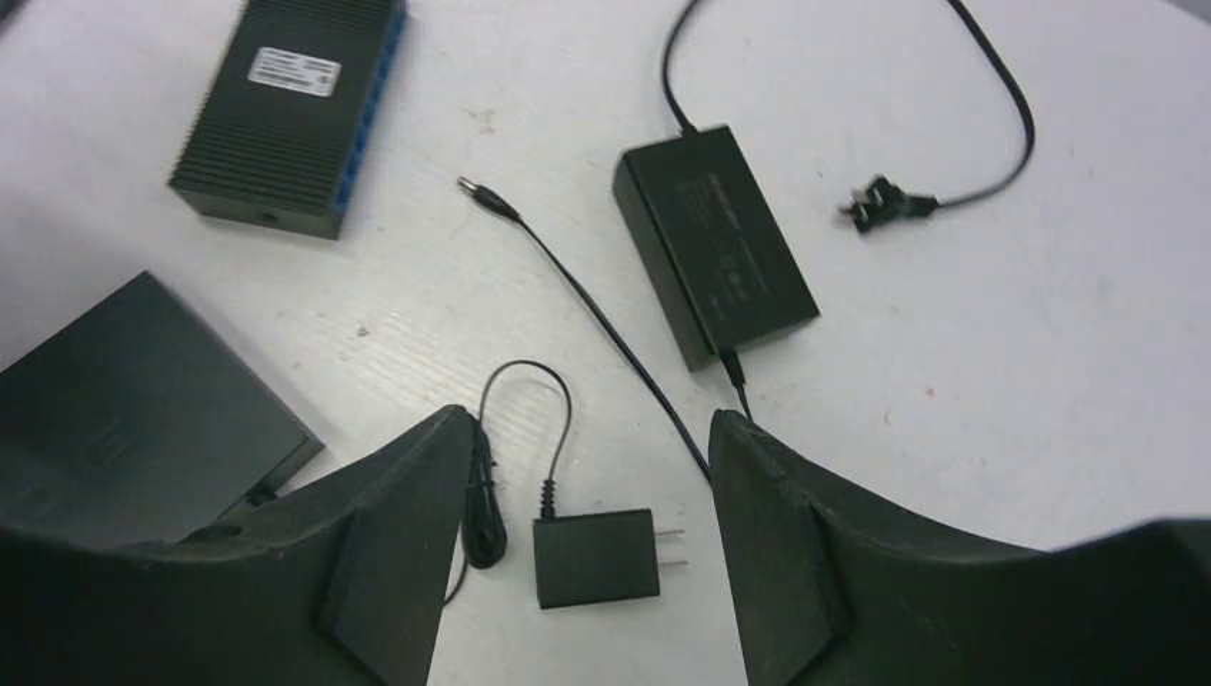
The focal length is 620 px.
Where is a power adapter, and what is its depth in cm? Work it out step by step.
Position in the image: (733, 293)
Endpoints: (668, 140), (755, 344)
Size in pixels = √((755 - 668)² + (344 - 140)²) = 222 px
Real size ≈ 10.5 cm
Depth = focal length · real size / size in pixels = 620 · 10.5 / 222 = 29.3 cm
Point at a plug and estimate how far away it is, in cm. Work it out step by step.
Position in the image: (884, 206)
Endpoints: (881, 176), (893, 221)
Size in pixels = √((893 - 881)² + (221 - 176)²) = 47 px
Real size ≈ 2.4 cm
Depth = focal length · real size / size in pixels = 620 · 2.4 / 47 = 31.7 cm
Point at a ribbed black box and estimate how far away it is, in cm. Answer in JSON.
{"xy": [274, 149], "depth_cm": 27.2}
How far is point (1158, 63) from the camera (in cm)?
41.3
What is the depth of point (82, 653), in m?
0.041
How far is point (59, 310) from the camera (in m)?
0.265
